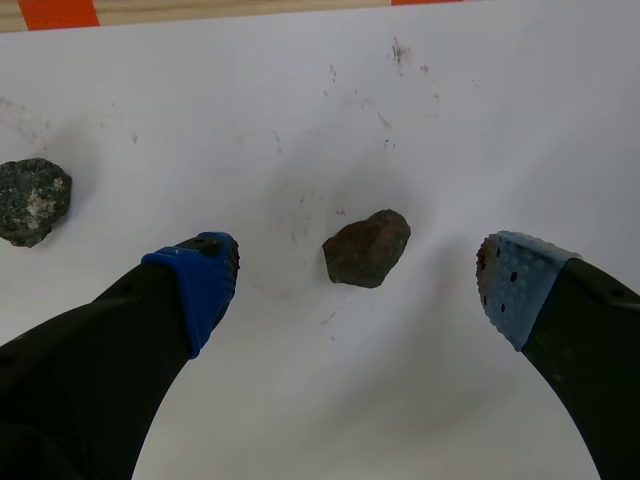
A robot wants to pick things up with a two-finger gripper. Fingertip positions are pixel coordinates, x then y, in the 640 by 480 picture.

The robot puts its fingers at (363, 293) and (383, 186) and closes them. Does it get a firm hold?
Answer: Yes

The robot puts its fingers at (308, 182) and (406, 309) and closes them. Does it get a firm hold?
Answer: Yes

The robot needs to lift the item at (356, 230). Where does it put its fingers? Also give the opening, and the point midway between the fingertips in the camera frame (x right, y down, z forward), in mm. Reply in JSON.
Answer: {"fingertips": [[325, 201], [402, 287]], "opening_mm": 41, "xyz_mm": [14, 0, 130]}

